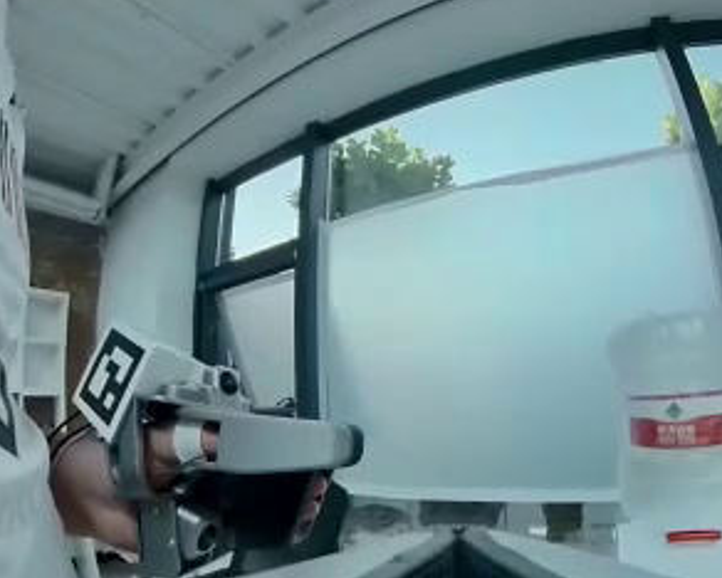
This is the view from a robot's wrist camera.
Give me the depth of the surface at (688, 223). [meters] 0.964 meters
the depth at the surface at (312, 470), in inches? 7.8 inches
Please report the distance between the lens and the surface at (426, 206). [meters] 1.605 meters
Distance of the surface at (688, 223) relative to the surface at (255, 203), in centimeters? 224.5 centimeters
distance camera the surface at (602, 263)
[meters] 1.121 meters
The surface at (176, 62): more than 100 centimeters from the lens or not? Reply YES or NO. YES
